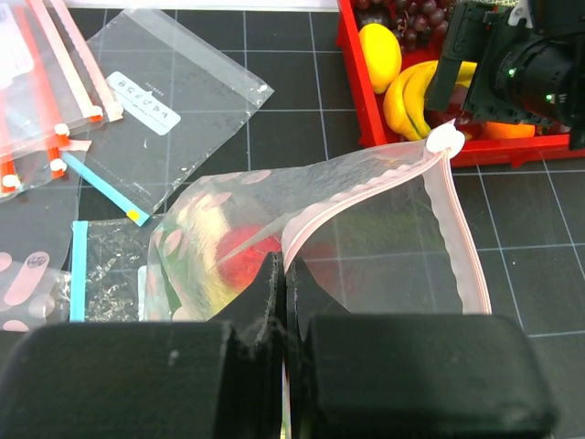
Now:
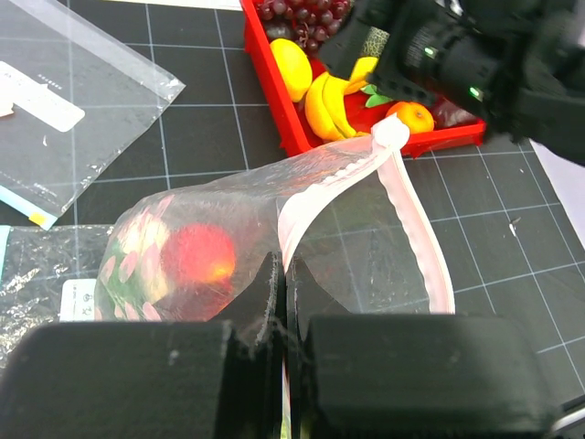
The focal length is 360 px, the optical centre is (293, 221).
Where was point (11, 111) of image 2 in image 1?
[121, 116]
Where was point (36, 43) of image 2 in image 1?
[146, 54]
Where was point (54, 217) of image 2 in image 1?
[146, 214]
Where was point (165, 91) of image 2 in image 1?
[254, 97]
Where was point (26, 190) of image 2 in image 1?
[127, 188]
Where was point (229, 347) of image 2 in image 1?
on the gripper
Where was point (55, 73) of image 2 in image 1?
[159, 81]
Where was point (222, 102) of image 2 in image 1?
[309, 108]
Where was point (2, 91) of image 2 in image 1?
[116, 99]
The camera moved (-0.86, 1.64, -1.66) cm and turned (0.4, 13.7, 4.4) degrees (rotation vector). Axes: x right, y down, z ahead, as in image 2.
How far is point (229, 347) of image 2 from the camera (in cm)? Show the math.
In image 1: it moves with the camera, so can't triangulate
Depth by eye ≈ 3.8 cm
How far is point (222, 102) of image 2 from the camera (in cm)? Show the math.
In image 1: (309, 108)
Lens distortion: small
Corrected for the turn = (309, 108) rotated by (-0.4, -13.7, -4.4) degrees = (213, 111)
Shift in x = 213 - 222 = -9 px, too small to triangulate
Depth by eye ≈ 51.1 cm
